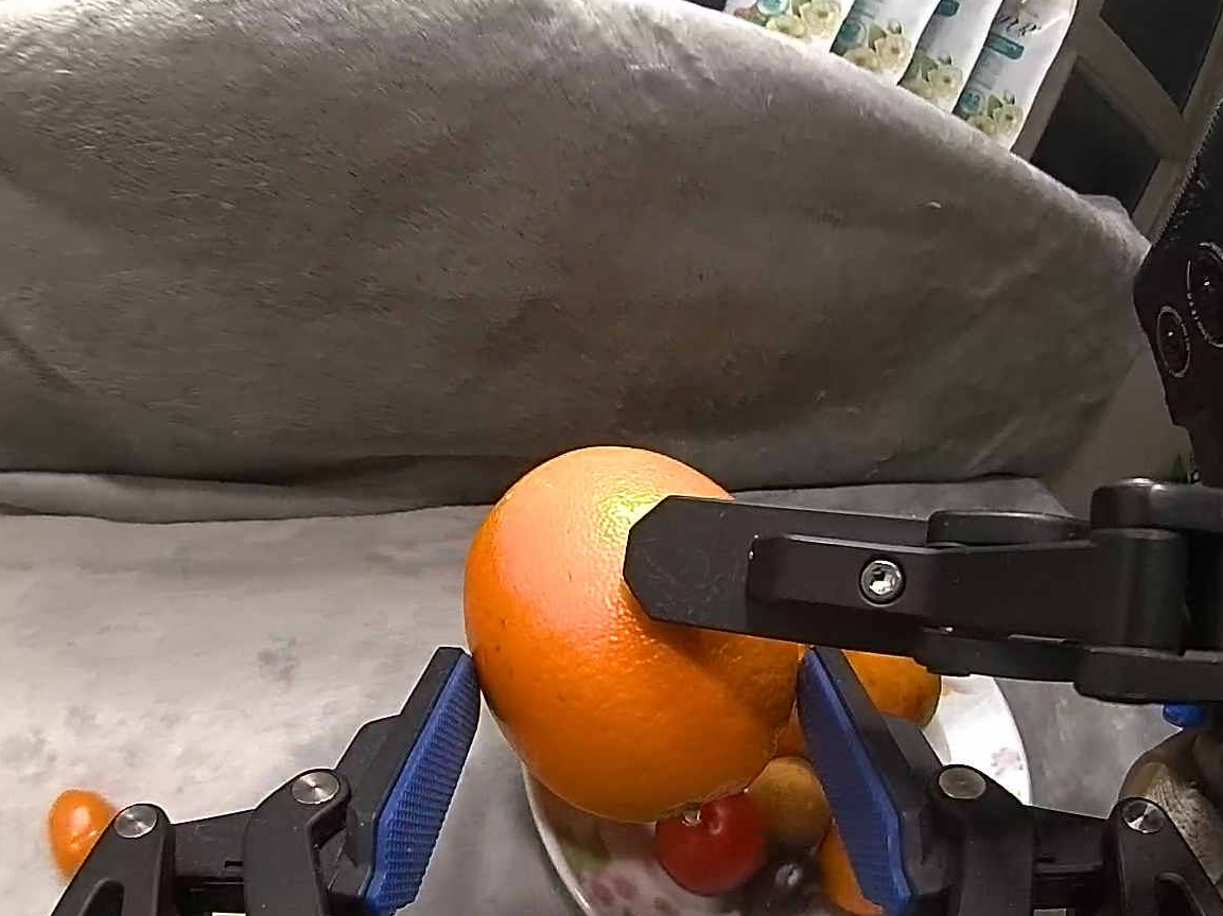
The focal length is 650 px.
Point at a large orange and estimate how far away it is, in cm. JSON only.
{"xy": [610, 665], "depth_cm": 10.2}
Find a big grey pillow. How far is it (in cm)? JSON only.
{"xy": [440, 209], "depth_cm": 16.1}
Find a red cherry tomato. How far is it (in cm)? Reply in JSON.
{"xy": [711, 840], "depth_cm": 15.0}
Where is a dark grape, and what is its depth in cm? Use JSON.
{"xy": [780, 887], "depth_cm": 15.2}
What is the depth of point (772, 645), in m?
0.110
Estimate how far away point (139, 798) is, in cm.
12.9
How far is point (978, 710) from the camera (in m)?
0.212
